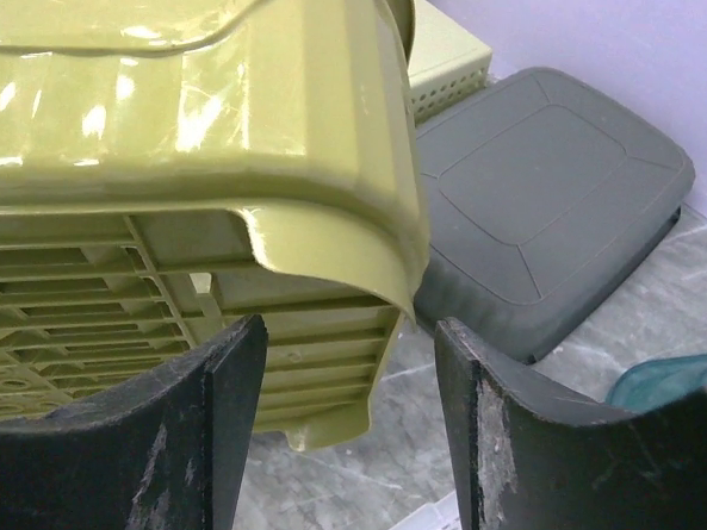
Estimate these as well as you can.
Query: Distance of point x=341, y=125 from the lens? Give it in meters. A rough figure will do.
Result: 0.13
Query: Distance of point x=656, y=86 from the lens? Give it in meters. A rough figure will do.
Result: 0.48
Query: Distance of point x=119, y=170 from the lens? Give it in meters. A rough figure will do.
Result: 0.12
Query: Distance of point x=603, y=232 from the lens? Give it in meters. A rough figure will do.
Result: 0.41
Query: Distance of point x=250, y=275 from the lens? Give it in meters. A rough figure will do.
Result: 0.16
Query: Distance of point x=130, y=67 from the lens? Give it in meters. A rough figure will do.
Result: 0.13
